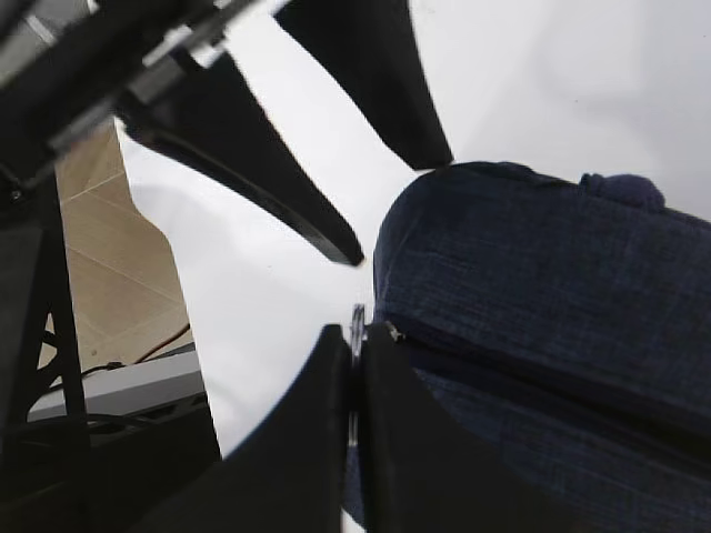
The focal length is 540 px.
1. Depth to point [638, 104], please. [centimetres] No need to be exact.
Around 37cm.
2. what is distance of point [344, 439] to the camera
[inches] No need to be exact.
Around 3in.
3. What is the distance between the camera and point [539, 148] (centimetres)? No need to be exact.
Around 39cm.
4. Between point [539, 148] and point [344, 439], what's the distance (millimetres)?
Around 343mm.
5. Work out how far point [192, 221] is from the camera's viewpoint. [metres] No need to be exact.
Around 0.46m.
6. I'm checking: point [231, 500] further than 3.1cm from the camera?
Yes.
